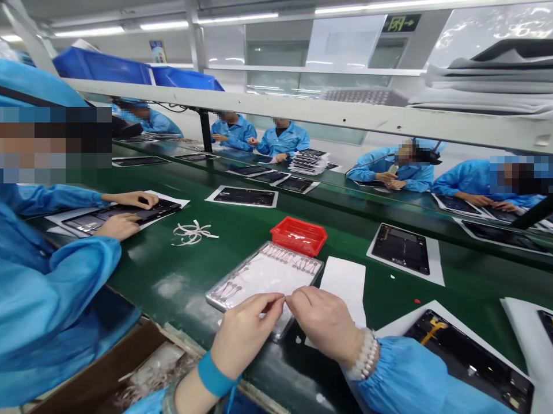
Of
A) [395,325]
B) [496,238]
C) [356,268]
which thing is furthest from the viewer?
[496,238]

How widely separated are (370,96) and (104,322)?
98.6 centimetres

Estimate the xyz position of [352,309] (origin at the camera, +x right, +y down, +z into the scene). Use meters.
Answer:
(0.148, 0.265, 0.336)

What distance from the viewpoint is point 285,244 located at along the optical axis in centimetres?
48.5

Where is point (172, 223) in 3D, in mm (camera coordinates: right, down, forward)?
(-317, 68, 588)

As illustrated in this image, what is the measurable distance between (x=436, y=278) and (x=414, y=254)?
0.332 ft

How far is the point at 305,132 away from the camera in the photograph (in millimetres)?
1509

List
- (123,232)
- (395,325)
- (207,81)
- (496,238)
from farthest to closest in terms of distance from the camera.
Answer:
(496,238) → (207,81) → (123,232) → (395,325)

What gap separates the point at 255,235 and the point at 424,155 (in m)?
1.11

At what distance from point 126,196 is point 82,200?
0.11 metres

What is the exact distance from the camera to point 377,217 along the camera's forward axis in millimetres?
762

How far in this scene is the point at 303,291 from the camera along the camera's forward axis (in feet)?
0.86

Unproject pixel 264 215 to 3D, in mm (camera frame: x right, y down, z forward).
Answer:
(-42, 41, 687)

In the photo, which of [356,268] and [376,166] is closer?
[356,268]

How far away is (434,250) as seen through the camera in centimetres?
55.4

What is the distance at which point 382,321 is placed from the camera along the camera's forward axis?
325 mm

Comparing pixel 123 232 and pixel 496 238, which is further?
pixel 496 238

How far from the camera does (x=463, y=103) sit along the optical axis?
0.24 m

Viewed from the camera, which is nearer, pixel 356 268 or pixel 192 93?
pixel 356 268

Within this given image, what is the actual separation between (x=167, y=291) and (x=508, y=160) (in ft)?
6.66

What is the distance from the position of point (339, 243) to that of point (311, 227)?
0.382 ft

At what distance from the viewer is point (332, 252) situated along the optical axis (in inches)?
19.23

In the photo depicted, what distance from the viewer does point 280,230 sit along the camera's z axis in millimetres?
563
